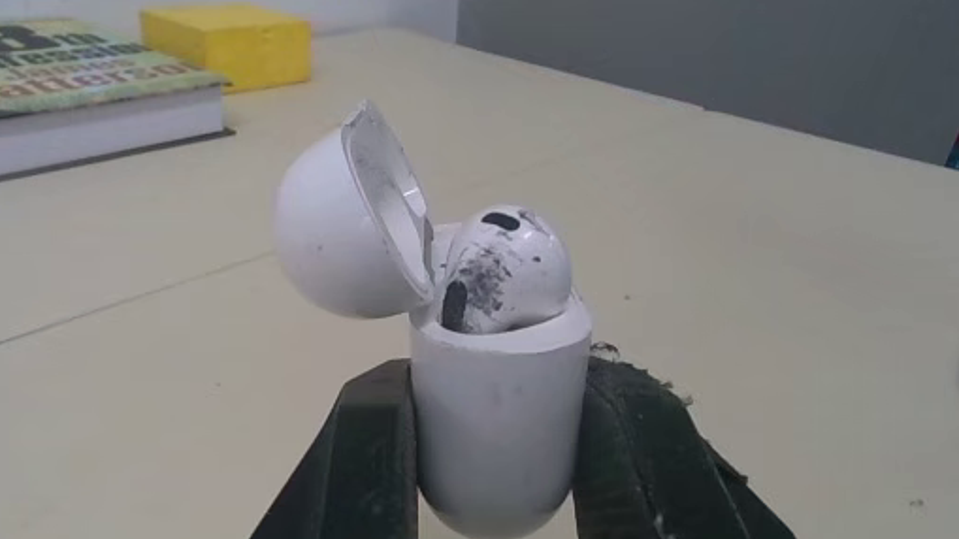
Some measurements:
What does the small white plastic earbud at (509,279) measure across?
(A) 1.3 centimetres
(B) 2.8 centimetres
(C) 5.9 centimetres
A
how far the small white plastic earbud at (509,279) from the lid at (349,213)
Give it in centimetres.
1.8 centimetres.
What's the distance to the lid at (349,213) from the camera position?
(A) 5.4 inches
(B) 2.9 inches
B
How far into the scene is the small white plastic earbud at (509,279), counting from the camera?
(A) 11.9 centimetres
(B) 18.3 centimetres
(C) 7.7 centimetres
C
